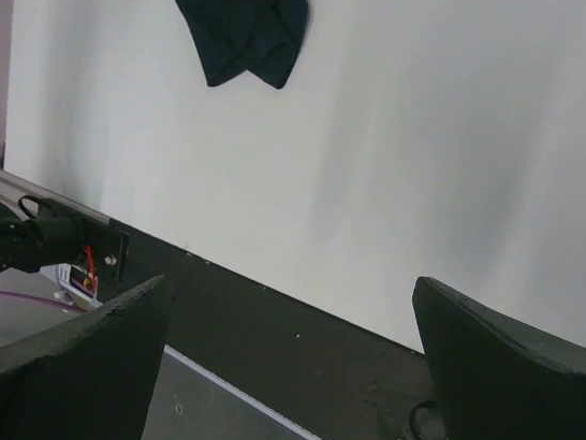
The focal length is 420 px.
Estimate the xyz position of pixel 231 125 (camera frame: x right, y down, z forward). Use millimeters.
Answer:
(-63, -96, 429)

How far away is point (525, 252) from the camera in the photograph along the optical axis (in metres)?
0.295

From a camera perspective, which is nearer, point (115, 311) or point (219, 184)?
point (115, 311)

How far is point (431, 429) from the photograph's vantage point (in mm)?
333

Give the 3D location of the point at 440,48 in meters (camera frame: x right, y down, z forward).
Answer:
(0.111, -0.129, 0.317)

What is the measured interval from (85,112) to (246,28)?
0.940 ft

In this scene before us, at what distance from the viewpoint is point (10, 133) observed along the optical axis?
26.53 inches

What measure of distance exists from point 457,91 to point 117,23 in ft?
1.367

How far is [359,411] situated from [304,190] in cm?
20.5

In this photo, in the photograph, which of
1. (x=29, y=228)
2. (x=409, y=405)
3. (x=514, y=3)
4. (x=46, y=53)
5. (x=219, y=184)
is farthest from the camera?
(x=46, y=53)

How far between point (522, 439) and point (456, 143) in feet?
0.887

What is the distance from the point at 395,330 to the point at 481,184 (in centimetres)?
13.6

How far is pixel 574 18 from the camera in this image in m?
0.272

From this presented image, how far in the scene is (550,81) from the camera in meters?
0.281

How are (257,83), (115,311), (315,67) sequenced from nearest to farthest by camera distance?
(115,311) < (315,67) < (257,83)

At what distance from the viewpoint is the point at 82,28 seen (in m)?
0.551

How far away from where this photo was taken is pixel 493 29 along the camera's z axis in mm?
298

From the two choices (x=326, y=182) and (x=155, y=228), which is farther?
(x=155, y=228)

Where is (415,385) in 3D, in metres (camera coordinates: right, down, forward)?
(0.101, 0.137, 0.340)

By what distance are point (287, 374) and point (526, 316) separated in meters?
0.222

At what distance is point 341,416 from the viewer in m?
0.378

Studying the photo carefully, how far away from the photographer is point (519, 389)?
7.7cm

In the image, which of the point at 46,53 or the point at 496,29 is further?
the point at 46,53
